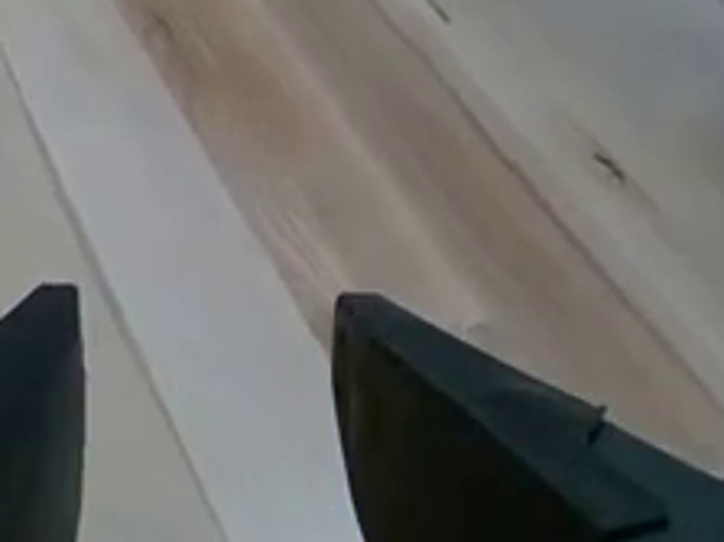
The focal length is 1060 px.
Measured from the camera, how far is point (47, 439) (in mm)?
83

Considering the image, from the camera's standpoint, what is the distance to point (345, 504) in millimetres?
262

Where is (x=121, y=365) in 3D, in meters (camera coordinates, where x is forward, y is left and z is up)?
(0.276, 0.063, -0.025)

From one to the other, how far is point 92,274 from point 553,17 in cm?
17.4

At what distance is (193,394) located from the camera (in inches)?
10.76

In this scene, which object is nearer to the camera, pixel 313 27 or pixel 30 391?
pixel 30 391

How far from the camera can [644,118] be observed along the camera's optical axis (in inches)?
13.27

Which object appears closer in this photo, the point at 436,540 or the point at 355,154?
the point at 436,540

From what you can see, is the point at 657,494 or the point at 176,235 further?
the point at 176,235

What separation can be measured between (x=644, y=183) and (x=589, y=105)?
31 mm

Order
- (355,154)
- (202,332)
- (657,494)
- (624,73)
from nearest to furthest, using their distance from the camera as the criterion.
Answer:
(657,494) < (202,332) < (355,154) < (624,73)

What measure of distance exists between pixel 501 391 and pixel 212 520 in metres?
0.182

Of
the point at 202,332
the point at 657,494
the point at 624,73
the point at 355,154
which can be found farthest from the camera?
the point at 624,73

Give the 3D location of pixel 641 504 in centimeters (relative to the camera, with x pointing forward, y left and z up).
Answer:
(7.0, -1.6, -1.4)

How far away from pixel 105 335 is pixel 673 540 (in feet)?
0.757

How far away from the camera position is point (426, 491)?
85 millimetres

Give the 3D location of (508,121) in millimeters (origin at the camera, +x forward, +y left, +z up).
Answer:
(332, -42, 45)

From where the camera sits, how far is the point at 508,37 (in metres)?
0.353

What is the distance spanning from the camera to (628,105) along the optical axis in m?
0.340

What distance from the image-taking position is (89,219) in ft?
0.985

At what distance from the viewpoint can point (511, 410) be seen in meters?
0.082

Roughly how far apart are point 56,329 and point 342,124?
24.1 centimetres

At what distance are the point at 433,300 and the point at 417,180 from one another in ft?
0.133
